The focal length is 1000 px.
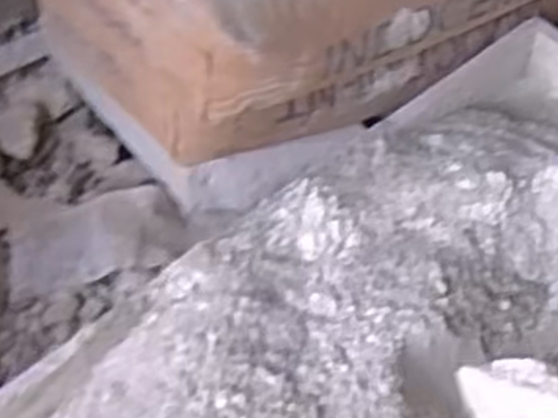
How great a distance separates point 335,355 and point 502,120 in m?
0.337

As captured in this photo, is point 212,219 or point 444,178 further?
point 212,219

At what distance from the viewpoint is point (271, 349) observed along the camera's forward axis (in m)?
0.819

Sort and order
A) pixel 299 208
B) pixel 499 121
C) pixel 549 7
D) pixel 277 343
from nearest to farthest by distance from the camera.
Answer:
pixel 277 343, pixel 299 208, pixel 499 121, pixel 549 7

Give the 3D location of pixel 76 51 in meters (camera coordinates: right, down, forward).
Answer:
(-0.213, -0.167, 1.064)

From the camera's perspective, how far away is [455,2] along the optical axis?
3.040ft

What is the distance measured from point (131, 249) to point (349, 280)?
257 millimetres

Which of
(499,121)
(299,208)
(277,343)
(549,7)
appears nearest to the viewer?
(277,343)

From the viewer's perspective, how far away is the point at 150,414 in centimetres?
79.5

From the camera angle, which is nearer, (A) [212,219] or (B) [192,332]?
(B) [192,332]

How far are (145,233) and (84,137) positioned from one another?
19.2cm

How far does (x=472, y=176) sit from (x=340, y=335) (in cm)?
20.4

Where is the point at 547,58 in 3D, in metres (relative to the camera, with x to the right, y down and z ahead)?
(0.288, -0.160, 1.041)

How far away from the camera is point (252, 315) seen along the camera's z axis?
84.6cm

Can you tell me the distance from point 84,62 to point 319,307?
0.387m

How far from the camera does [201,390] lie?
789mm

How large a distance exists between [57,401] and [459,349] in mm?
347

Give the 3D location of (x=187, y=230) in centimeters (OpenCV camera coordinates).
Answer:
(-9.5, 2.2, 105.9)

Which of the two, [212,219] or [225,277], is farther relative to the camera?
[212,219]

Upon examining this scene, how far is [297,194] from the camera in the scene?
91.7 cm

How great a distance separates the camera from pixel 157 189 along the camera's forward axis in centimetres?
107.4

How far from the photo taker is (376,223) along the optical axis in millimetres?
912

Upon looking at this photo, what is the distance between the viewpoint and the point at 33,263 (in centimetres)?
104.0
